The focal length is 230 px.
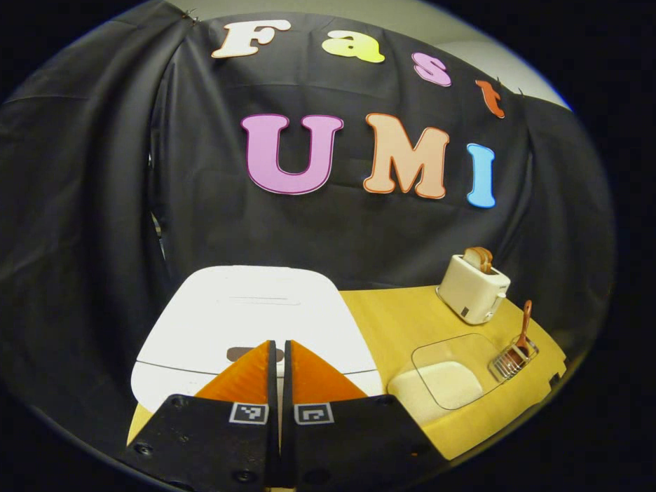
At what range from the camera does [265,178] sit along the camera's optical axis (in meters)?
0.599

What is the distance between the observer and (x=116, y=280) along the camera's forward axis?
0.389 meters

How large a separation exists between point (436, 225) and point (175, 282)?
0.934 meters

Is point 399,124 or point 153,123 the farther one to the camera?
point 399,124

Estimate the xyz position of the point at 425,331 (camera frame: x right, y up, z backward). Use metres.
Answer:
(0.261, -0.240, -0.499)

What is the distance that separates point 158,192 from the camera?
1.594 ft

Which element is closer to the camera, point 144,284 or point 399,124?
point 144,284

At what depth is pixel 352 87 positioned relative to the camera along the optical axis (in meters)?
0.533

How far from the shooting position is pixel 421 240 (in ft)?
2.530

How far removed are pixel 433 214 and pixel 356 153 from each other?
361 millimetres

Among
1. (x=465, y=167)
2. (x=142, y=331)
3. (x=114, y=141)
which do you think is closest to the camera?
(x=114, y=141)

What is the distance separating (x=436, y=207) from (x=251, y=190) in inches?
24.57

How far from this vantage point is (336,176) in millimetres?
633

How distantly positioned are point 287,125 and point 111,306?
77.7 cm

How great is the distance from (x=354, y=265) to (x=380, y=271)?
0.108m

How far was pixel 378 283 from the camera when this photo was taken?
0.811 meters

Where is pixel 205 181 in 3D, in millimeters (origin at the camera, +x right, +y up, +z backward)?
(-335, 210, -537)

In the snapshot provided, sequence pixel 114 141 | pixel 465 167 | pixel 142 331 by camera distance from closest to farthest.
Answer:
1. pixel 114 141
2. pixel 142 331
3. pixel 465 167

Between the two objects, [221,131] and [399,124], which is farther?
[399,124]

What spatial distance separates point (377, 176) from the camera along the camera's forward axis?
0.651 metres

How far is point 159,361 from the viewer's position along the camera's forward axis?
0.120 metres

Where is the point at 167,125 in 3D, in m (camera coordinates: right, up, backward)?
(-0.427, 0.398, -0.423)

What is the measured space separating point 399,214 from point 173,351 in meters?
0.722
